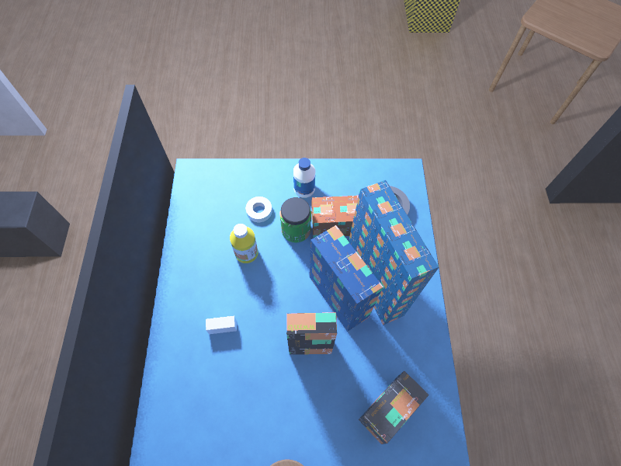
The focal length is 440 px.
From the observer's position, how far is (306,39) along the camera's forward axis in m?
2.695

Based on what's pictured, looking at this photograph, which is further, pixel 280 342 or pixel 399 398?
pixel 280 342

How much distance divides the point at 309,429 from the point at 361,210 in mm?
464

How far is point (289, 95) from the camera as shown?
97.80 inches

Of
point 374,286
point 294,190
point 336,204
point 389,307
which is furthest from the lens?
point 294,190

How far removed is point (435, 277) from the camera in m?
1.063

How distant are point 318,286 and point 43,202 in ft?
4.800

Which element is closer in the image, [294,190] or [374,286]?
[374,286]

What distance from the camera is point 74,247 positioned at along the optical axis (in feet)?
6.682

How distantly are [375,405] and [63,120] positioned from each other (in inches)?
91.25

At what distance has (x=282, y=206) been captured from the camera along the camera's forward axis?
1023 millimetres

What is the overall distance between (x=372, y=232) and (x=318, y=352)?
1.014 feet

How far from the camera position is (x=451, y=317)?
1913 mm

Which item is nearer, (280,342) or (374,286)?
(374,286)

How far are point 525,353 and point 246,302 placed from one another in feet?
4.542

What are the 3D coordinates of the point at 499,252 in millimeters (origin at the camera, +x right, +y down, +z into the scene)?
(891, 90, 2060)

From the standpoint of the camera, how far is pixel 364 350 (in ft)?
3.218

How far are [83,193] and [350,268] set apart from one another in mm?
1810

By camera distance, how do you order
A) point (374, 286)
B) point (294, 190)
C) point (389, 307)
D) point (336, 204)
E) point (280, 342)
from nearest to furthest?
point (374, 286)
point (389, 307)
point (280, 342)
point (336, 204)
point (294, 190)

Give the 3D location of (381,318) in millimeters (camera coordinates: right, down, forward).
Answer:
(162, 194, 997)

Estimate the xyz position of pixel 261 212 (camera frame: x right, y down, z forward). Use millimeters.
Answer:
(-124, -53, 1116)

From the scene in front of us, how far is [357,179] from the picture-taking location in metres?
1.190

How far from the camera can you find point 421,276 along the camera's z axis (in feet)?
2.482
